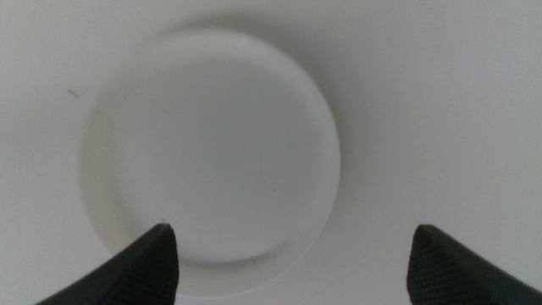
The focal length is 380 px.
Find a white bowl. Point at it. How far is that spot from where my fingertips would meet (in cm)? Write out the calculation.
Where the fingertips would meet: at (292, 254), depth ≈ 11.9 cm
White bowl: at (212, 152), depth ≈ 27.8 cm
Ahead = object depth − fingertip depth = 27.8 − 11.9 = 15.9 cm
Right of the fingertips ≈ -4.9 cm
Down from the fingertips ≈ -3.1 cm
Distance = √(ahead² + right² + down²) = √(15.9² + (-4.9)² + (-3.1)²) = 16.9 cm
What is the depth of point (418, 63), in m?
0.27
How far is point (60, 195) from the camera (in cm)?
28.8
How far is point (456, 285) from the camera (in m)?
0.09
